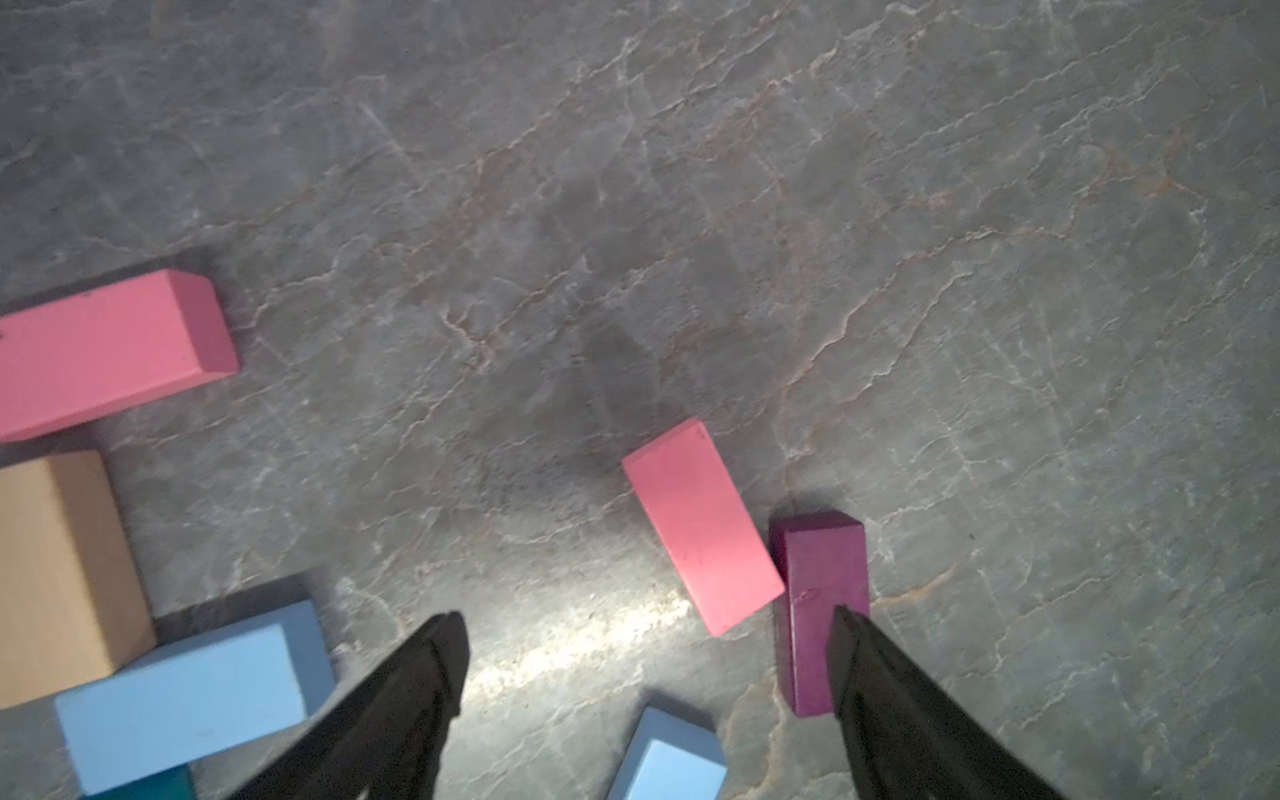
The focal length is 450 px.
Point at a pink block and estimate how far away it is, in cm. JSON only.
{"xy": [677, 473], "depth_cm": 14.4}
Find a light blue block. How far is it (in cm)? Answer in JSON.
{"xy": [224, 687], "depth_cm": 12.9}
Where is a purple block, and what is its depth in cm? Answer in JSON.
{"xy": [815, 543], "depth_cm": 15.0}
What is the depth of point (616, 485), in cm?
15.6
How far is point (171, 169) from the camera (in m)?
0.138
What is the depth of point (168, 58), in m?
0.138
